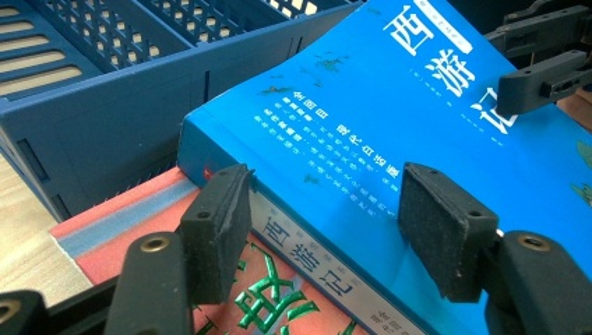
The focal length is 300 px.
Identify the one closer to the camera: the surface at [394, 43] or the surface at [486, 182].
The surface at [486, 182].
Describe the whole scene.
A thick blue book with white Chinese text lies tilted on top of a reddish item with shiny green characters. A dark blue plastic basket with slots sits behind them on a light wood-look surface. Black gripper fingers reach in from the bottom, and another black mechanical part is near the top right.
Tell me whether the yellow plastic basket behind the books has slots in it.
The plastic basket does have slots, but it is dark blue, not yellow.
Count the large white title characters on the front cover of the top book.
There are three large white title characters on the front cover.
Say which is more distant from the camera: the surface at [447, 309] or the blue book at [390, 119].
The blue book at [390, 119].
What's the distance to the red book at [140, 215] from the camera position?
Around 11.0 cm.
